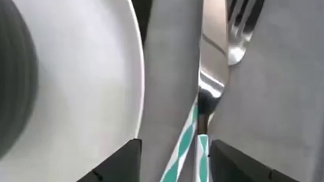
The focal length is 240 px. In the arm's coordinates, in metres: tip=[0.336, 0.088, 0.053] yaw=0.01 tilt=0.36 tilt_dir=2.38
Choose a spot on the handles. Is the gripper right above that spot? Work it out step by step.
Handles: pixel (183, 157)
Going straight down, the gripper lands at: (193, 131)
Gap right in the picture ~ -0.006 m
Gap up in the picture ~ -0.017 m
Picture right, in the arm's axes = (cos(yaw), sin(yaw)) = (cos(0.01), sin(0.01)) = (1.000, 0.010)
Picture up, in the arm's axes = (-sin(yaw), cos(yaw)) = (-0.010, 1.000)
Move = gap right * picture right + gap up * picture up = -0.006 * (1.000, 0.010) + (-0.017) * (-0.010, 1.000) = (-0.006, -0.017) m
Target = tip + move = (0.336, 0.088) + (-0.006, -0.017) = (0.330, 0.071) m
Distance to move = sqrt((-0.006)**2 + (-0.017)**2) = 0.018 m
Lined up (within 0.02 m)? 0.018 < 0.02, so yes
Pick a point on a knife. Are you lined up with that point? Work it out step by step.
Knife: pixel (212, 22)
Going straight down, the gripper lands at: (193, 131)
Gap right in the picture ~ 0.011 m
Gap up in the picture ~ 0.068 m
Picture right, in the arm's axes = (cos(yaw), sin(yaw)) = (cos(0.01), sin(0.01)) = (1.000, 0.010)
Picture up, in the arm's axes = (-sin(yaw), cos(yaw)) = (-0.010, 1.000)
Move = gap right * picture right + gap up * picture up = 0.011 * (1.000, 0.010) + 0.068 * (-0.010, 1.000) = (0.010, 0.068) m
Target = tip + move = (0.336, 0.088) + (0.010, 0.068) = (0.346, 0.156) m
Distance to move = sqrt(0.010**2 + 0.068**2) = 0.069 m
Lined up (within 0.02 m)? 0.069 >= 0.02, so no
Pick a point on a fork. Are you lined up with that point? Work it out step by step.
Fork: pixel (245, 7)
Going straight down, the gripper lands at: (193, 131)
Gap right in the picture ~ 0.029 m
Gap up in the picture ~ 0.076 m
Picture right, in the arm's axes = (cos(yaw), sin(yaw)) = (cos(0.01), sin(0.01)) = (1.000, 0.010)
Picture up, in the arm's axes = (-sin(yaw), cos(yaw)) = (-0.010, 1.000)
Move = gap right * picture right + gap up * picture up = 0.029 * (1.000, 0.010) + 0.076 * (-0.010, 1.000) = (0.028, 0.076) m
Target = tip + move = (0.336, 0.088) + (0.028, 0.076) = (0.364, 0.164) m
Distance to move = sqrt(0.028**2 + 0.076**2) = 0.081 m
Lined up (within 0.02 m)? 0.081 >= 0.02, so no
